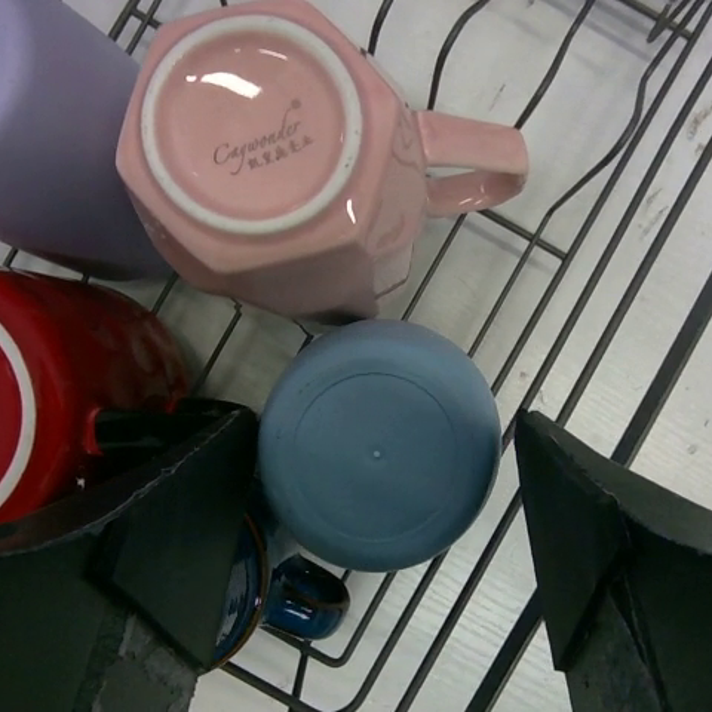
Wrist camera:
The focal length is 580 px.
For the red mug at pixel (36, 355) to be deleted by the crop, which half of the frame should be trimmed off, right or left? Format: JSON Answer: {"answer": "left"}
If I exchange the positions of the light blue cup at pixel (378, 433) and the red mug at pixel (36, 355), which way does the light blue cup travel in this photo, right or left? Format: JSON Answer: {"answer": "left"}
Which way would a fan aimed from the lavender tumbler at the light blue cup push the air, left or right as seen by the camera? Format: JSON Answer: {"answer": "right"}
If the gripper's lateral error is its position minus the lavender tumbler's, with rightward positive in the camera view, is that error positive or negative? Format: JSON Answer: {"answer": "positive"}
